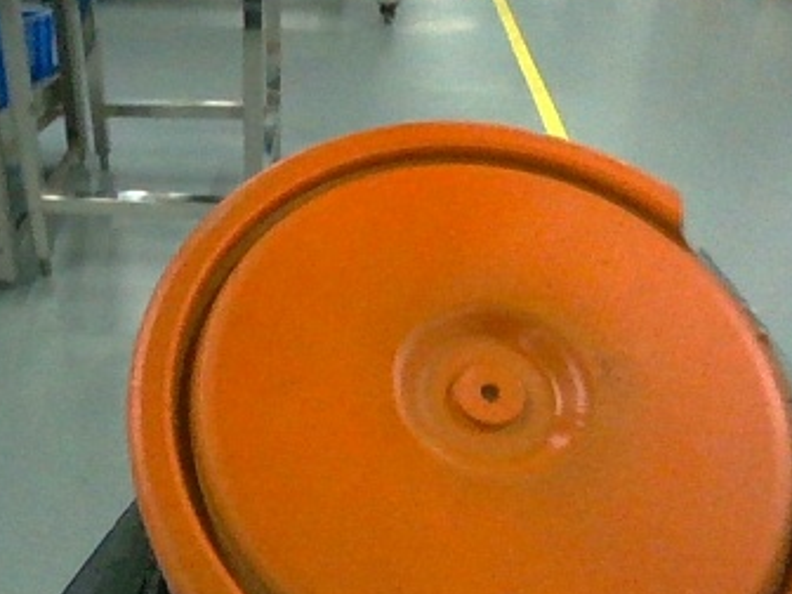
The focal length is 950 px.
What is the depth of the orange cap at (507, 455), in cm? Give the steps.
Real size ≈ 4.5 cm
Edges: (162, 572), (777, 365)
Size in the image = √((777 - 162)² + (572 - 365)²) = 649 px
Distance from the camera = focal length × real size / size in the image = 950 × 4.5 / 649 = 6.6 cm
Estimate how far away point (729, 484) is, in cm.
6.5
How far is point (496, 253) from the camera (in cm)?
6.8
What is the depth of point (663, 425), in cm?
6.6
